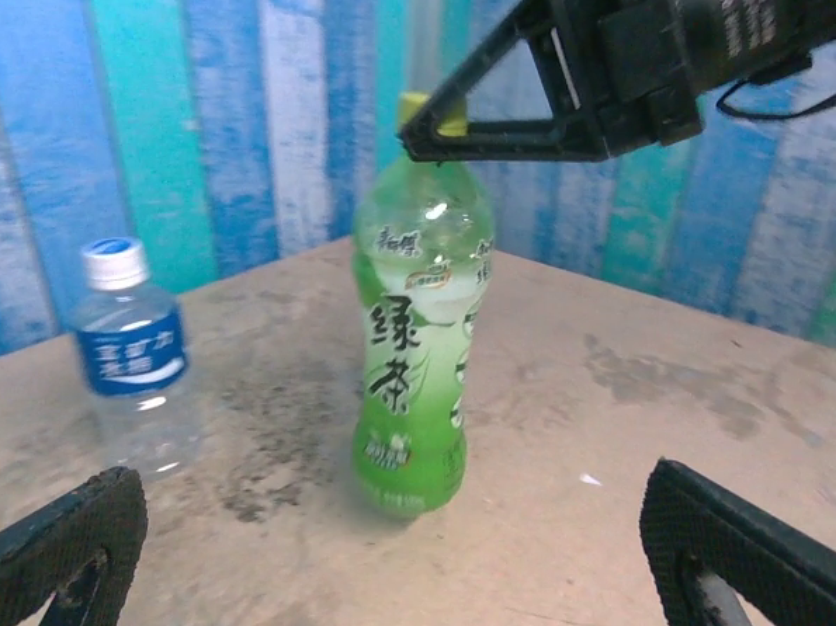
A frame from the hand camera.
Q1. How far does the arm still need to advance before the fingertips are even with the green bottle at (x=422, y=236)? In inches, please.
A1. 6.1 inches.

Q2. How far do I need to slide sideways to line up with the green bottle at (x=422, y=236)? In inches, please.
A2. Right 0.5 inches.

